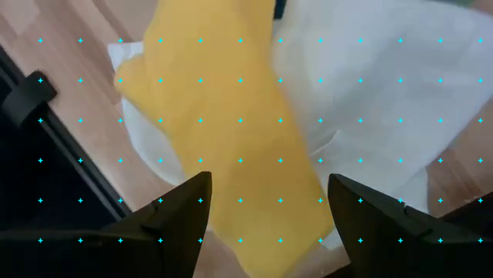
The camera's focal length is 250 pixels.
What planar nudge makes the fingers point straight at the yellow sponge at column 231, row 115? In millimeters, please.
Adjust 19 mm left and 21 mm up.

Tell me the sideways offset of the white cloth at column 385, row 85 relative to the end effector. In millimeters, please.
62 mm right.

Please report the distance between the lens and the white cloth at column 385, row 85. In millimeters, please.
130 mm.

